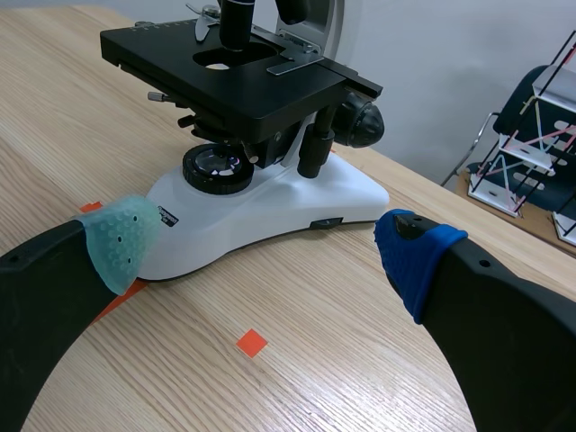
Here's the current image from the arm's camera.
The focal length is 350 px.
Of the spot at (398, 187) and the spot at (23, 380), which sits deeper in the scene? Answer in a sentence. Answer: The spot at (398, 187) is the farther one.
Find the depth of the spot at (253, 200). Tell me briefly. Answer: Somewhere near 0.330 meters.
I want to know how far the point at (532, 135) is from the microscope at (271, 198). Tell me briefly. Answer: Somewhere around 1.118 meters.
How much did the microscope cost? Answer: I can't tell the microscope's price from a photo.
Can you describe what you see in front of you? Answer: A microscope with a white base and a black stage stands on a light wood-grain table, with a few orange-red markers on the surface. My two dark gripper fingers reach in from the sides, one with a pale teal tip and the other with a blue covering. In the background on the right there is a dark chair and a structure of thin rods with white pieces.
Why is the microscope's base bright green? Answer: It isn't green; the base is white.
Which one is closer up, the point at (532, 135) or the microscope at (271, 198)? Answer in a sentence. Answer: I'd say the microscope.
